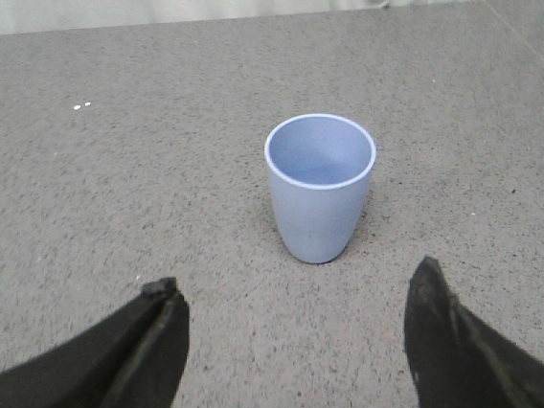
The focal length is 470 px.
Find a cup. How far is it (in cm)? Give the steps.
Location: (320, 153)
Edge pixels: (315, 114), (334, 258)
Apparent size = √((334 - 315)² + (258 - 114)²) = 145 px
Actual size ≈ 11.7 cm
Depth = focal length · actual size / apparent size = 470 · 11.7 / 145 = 37.9 cm
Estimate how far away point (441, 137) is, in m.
0.503
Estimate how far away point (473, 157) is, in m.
0.481
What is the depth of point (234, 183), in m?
0.453
